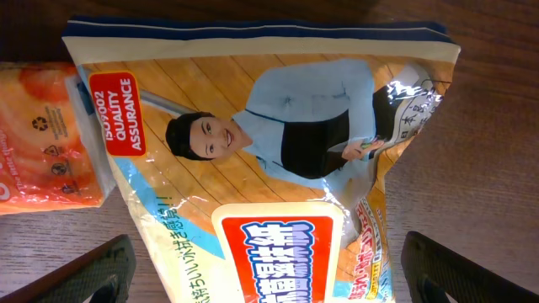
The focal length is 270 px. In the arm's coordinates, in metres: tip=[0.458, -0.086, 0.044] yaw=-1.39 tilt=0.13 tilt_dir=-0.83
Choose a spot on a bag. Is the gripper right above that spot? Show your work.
Bag: pixel (55, 171)
Going straight down, the gripper lands at: (264, 226)
Offset right in the image ~ -0.074 m
Offset up in the image ~ 0.024 m
Image right, in the arm's axes = (cos(yaw), sin(yaw)) = (cos(-1.39), sin(-1.39)) = (0.180, -0.984)
Image up, in the arm's axes = (-sin(yaw), cos(yaw)) = (0.984, 0.180)
Move = offset right * image right + offset up * image up = -0.074 * (0.180, -0.984) + 0.024 * (0.984, 0.180) = (0.010, 0.077) m
Goal = tip + move = (0.458, -0.086) + (0.010, 0.077) = (0.468, -0.009) m
Length of the move = sqrt(0.010**2 + 0.077**2) = 0.078 m
Lined up (within 0.02 m)? 0.078 >= 0.02, so no
